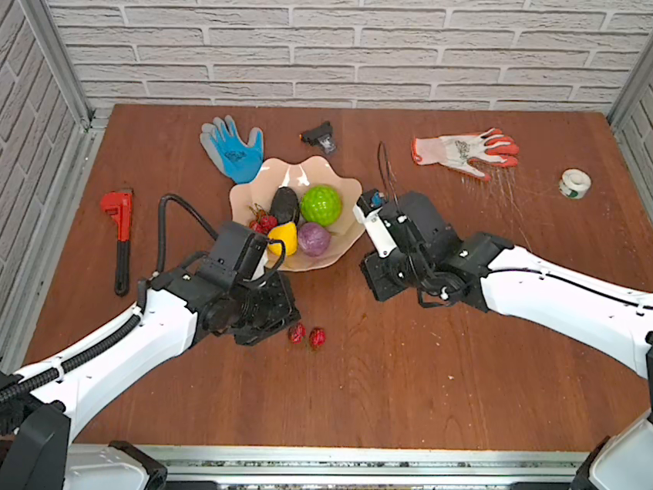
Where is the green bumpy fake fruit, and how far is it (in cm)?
(321, 205), 99.4 cm
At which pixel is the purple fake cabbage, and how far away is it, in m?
(314, 239), 0.967 m
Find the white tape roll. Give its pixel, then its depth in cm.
(575, 183), 110.5 cm
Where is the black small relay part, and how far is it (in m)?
(322, 136), 1.187 m
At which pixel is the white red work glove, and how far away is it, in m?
(467, 153), 1.177 m
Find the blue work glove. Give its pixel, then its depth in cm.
(239, 161), 114.4 cm
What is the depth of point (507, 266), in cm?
59.8
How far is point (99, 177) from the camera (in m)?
1.13
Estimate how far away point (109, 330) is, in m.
0.52
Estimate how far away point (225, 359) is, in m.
0.89
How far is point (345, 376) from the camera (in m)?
0.88
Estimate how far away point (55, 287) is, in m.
0.97
